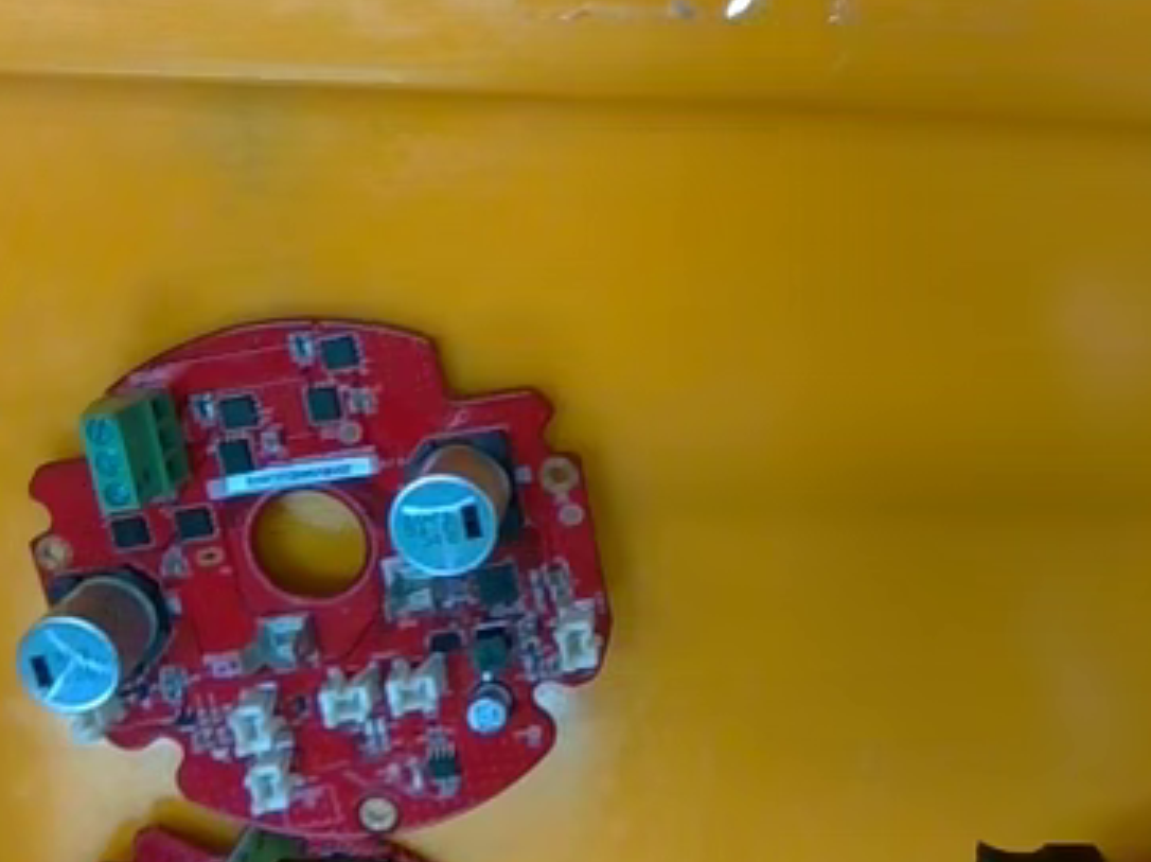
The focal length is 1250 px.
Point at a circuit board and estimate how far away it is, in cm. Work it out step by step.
Location: (316, 567)
Opposite edges: (34, 556), (604, 599)
Apparent span = sqrt((604 - 34)^2 + (599 - 556)^2) = 572 px
Real span ≈ 9.4 cm
Distance = focal length * real span / apparent span = 1250 * 9.4 / 572 = 20.5 cm
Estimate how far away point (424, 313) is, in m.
0.195
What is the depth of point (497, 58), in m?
0.118
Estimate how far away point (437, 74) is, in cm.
11.8
